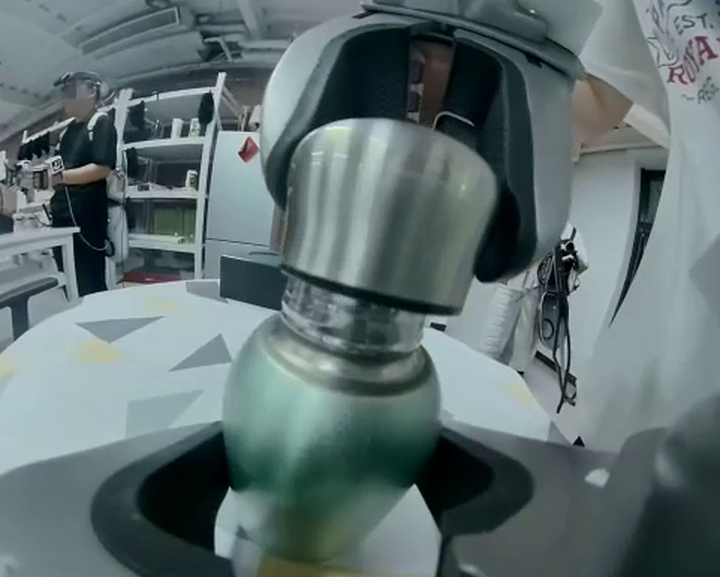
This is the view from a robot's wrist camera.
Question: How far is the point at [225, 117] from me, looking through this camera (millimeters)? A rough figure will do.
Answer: ~1655 millimeters

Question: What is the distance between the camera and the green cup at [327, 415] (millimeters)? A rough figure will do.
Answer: ~60 millimeters

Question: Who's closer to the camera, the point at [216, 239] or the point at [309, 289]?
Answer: the point at [309, 289]

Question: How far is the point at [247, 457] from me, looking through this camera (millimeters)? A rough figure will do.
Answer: ~64 millimeters

